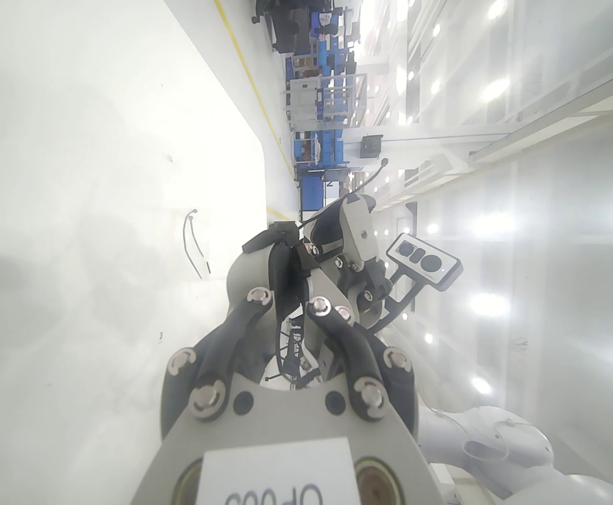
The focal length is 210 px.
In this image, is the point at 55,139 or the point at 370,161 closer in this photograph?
the point at 55,139

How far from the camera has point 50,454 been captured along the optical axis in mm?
141

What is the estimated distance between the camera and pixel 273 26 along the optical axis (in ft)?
10.75

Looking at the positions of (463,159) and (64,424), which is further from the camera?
(463,159)

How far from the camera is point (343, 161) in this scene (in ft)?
17.58

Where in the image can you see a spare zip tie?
(186, 244)

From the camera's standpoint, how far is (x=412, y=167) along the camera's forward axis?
5.21 m

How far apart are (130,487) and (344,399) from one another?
27.6cm

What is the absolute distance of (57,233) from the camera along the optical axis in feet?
0.48

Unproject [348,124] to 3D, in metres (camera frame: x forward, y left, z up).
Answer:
(5.020, -1.268, 2.984)

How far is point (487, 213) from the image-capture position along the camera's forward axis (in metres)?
4.25

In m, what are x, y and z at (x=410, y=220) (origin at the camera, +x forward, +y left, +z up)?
(6.154, -3.335, 0.874)

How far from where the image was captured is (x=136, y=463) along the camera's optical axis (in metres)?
0.20

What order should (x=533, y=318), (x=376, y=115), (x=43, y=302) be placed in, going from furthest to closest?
(x=376, y=115) > (x=533, y=318) > (x=43, y=302)

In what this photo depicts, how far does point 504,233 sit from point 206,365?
219.49 inches

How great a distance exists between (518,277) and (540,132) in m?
2.37

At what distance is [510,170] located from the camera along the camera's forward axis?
3.93 m

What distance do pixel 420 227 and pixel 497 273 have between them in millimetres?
2006
